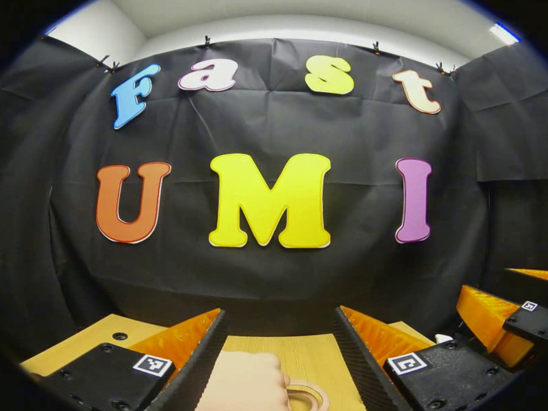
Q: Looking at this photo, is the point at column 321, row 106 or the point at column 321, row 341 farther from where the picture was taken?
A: point at column 321, row 106
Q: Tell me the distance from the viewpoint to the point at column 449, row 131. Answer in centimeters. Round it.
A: 57
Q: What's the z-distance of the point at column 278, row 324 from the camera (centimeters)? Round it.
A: 56
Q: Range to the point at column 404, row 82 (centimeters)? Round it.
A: 62
